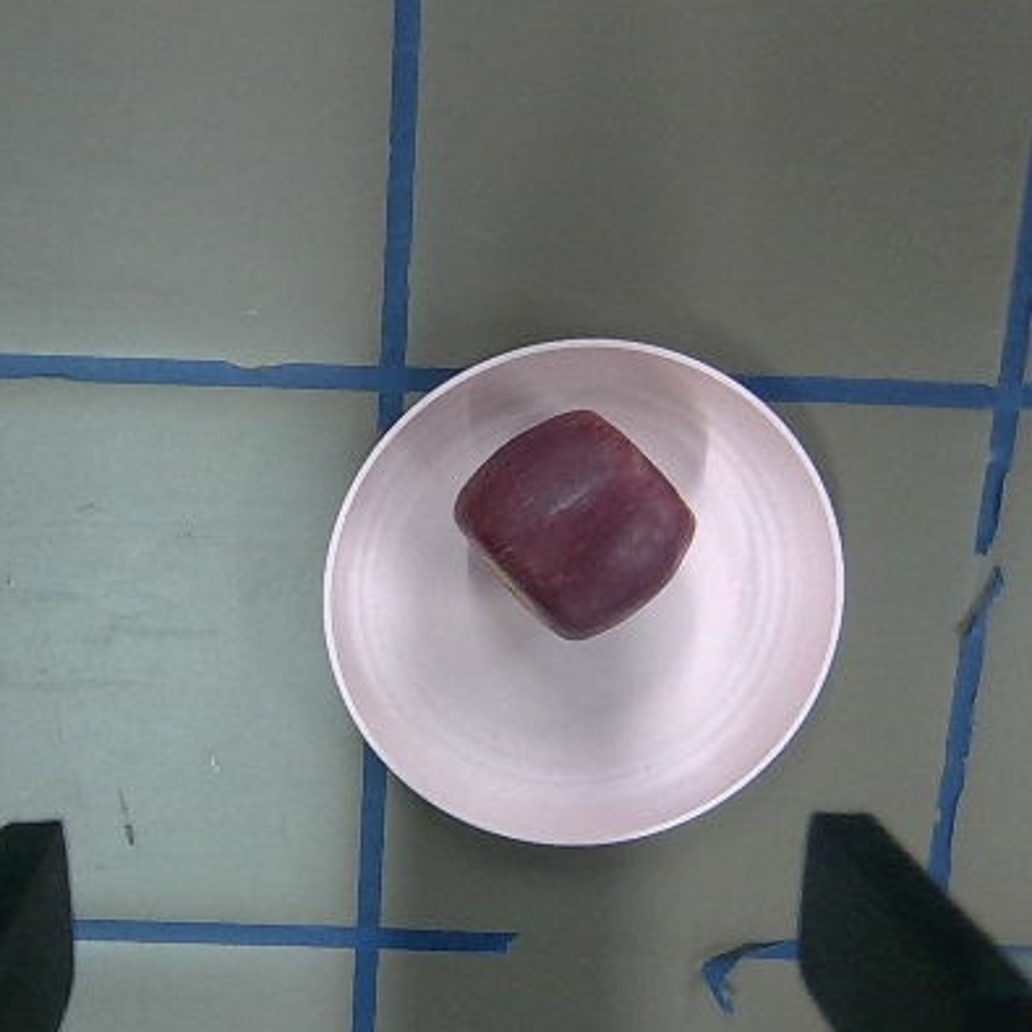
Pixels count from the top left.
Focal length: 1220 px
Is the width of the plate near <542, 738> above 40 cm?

No.

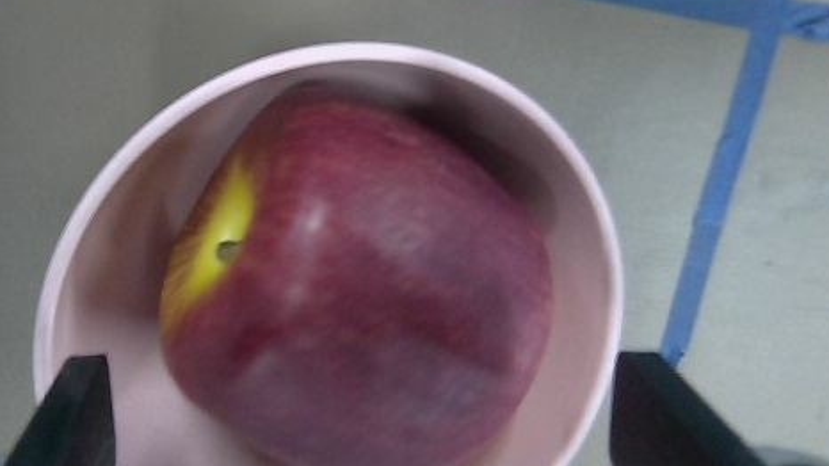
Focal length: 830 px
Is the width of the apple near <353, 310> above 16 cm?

No.

